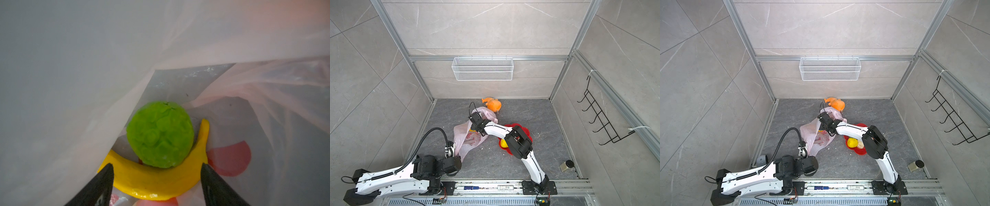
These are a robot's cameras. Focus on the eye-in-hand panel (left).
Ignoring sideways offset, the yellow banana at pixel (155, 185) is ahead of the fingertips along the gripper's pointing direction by 1.9 cm.
